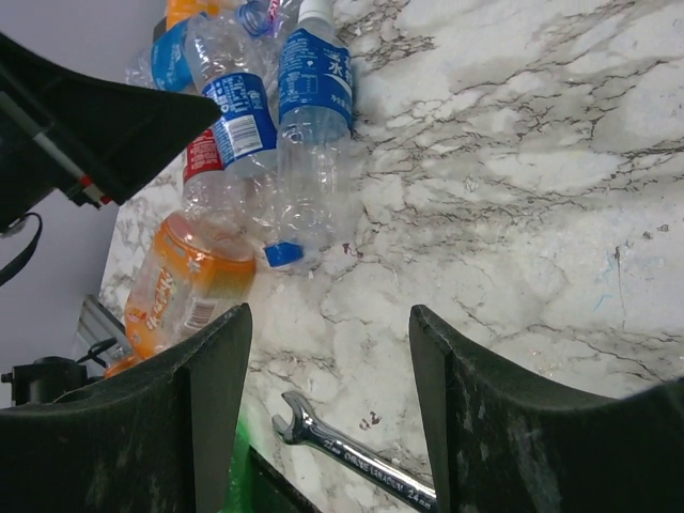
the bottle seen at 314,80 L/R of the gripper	Left.
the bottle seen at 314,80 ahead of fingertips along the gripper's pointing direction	23.2 cm.
